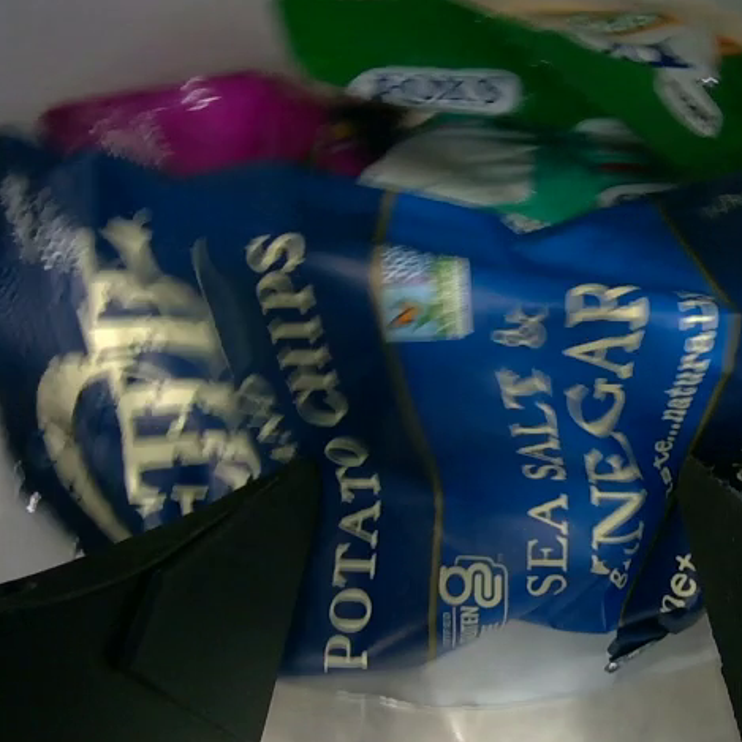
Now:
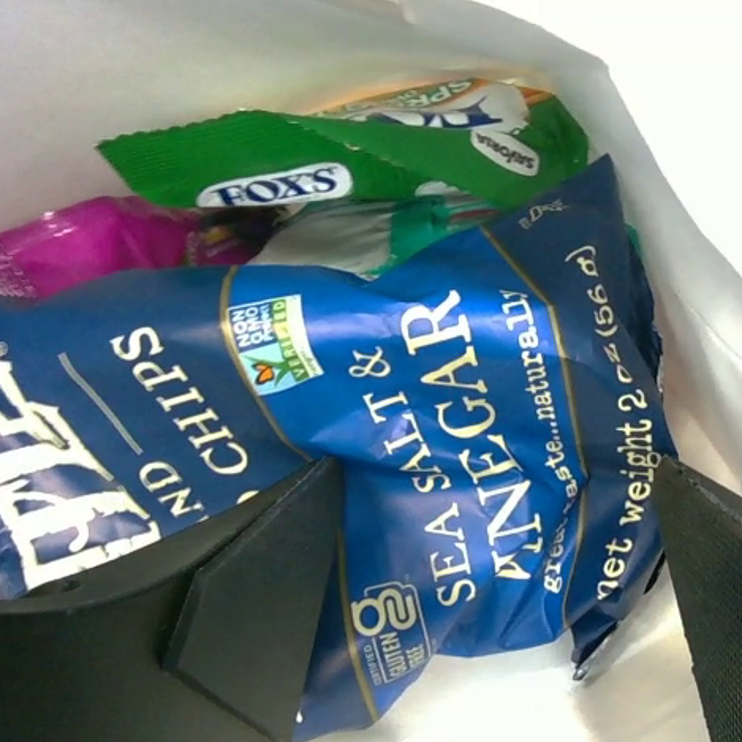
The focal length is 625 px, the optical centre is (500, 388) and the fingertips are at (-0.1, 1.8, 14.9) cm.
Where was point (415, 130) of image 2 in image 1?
[601, 57]
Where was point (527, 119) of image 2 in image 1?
[720, 71]
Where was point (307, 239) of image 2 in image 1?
[436, 156]
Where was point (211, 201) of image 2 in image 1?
[361, 88]
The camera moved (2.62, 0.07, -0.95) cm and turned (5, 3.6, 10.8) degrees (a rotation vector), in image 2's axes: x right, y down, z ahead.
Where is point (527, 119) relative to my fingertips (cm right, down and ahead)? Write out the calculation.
Match in image 1: (720, 71)
Lens distortion: small
With the camera's turn undone = (720, 71) rotated by (-5, -3.6, -10.8) degrees = (615, 112)
Parallax in x = 615 − 527 = 88 px
Pixels from centre = 615 − 500 = 115 px
Depth = (focal length × move right − pixels from centre × move ahead) ÷ parallax = (625 × 2.62 − 115 × (-0.95)) ÷ 88 = (1637.5 − (-109.25)) ÷ 88 = 1746.75 ÷ 88 = 19.8 cm
Right of the camera = (x − centre x) × depth ÷ focal length = (527 − 500) × 19.8 ÷ 625 = 0.9 cm
Down from the camera = (y − centre y) × depth ÷ focal length = (119 − 388) × 19.8 ÷ 625 = -8.5 cm
Offset = (right, down, depth) − fingertips = (0.9, -8.5, 19.8) − (-0.1, 1.8, 14.9) = (1.0, -10.3, 4.9) cm
Between the fingers? no
